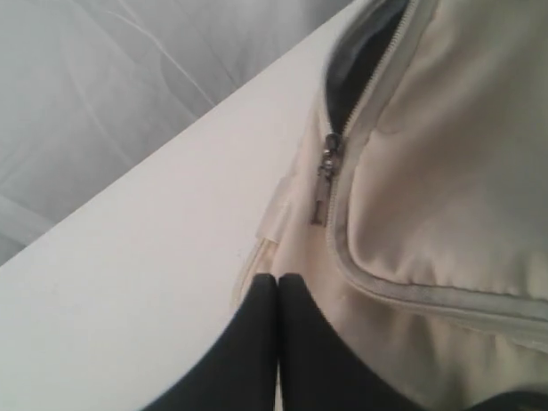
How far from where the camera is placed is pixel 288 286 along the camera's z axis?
106 mm

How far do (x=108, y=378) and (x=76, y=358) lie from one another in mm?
55

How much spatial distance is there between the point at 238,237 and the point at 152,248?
113 millimetres

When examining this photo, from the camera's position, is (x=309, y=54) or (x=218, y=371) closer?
(x=218, y=371)

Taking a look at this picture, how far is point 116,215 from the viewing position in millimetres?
566

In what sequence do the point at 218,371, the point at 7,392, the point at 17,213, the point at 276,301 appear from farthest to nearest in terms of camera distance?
the point at 17,213 > the point at 7,392 > the point at 276,301 > the point at 218,371

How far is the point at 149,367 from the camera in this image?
41.7 cm

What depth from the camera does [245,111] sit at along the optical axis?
0.572m

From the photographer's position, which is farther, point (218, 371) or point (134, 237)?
point (134, 237)

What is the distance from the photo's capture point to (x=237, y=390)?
6.8cm

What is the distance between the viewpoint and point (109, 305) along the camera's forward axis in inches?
19.03

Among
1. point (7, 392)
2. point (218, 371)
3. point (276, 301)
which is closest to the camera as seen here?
point (218, 371)

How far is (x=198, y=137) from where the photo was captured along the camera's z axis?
585 millimetres

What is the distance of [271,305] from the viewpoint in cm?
9.7

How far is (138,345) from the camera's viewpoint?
436 millimetres

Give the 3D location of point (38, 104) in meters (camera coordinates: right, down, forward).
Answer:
(-0.306, -0.132, 0.570)

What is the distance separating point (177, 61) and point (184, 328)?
0.387m

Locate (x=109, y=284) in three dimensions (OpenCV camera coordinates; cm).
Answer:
(-18.6, 8.9, 50.2)

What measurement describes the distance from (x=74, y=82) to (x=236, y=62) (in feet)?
0.761

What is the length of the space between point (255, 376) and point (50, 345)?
19.58 inches

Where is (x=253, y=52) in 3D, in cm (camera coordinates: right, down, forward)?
(-3.2, -23.6, 66.7)

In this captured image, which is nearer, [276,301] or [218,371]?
[218,371]

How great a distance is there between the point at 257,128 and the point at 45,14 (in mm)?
279
